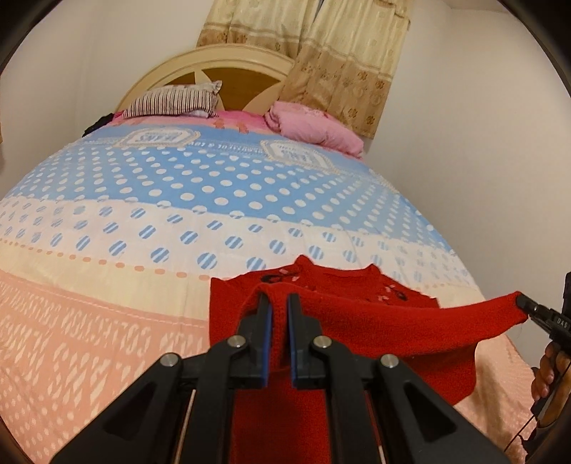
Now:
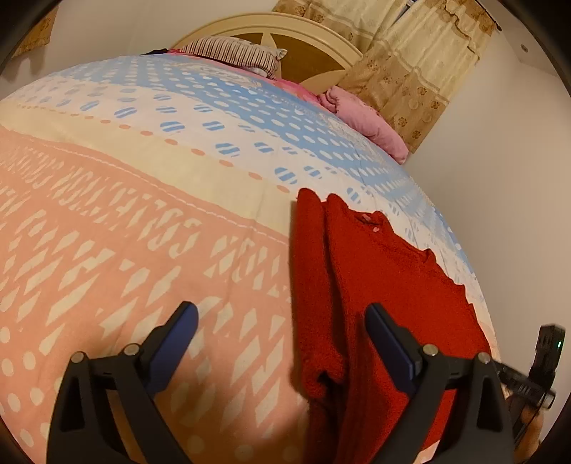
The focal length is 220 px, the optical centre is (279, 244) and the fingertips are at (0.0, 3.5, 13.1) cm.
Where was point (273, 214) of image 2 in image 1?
[195, 305]
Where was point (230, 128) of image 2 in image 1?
[160, 227]
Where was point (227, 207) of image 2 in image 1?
[163, 312]
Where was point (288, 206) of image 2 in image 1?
[207, 292]
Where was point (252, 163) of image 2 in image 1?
[179, 261]
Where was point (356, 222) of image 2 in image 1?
[270, 282]
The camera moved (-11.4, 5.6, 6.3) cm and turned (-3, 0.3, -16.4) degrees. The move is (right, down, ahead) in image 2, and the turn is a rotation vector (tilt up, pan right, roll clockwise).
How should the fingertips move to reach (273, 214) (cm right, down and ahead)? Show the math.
Same point in image 1: (195, 305)
Lens distortion: too large to triangulate
Estimated depth ≈ 19.1 cm
Right of the camera = (x - centre x) * depth / focal length = (273 - 279) * 19.1 / 220 = -0.5 cm
Down from the camera = (y - centre y) * depth / focal length = (214 - 244) * 19.1 / 220 = -2.6 cm
Offset = (right, down, depth) - fingertips = (-0.5, -2.6, 19.1) - (0.0, 3.5, 13.1) = (-0.5, -6.1, 6.0) cm
Is that point where the fingertips would close? no
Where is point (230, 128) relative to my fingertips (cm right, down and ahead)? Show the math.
Same point in image 1: (160, 227)
Lens distortion: too large to triangulate
Estimated depth ≈ 26.1 cm
Right of the camera ≈ -6.5 cm
Down from the camera ≈ -15.7 cm
Offset = (right, down, depth) - fingertips = (-6.5, -15.7, 26.1) - (0.0, 3.5, 13.1) = (-6.5, -19.2, 13.0) cm
Is that point where the fingertips would close? no
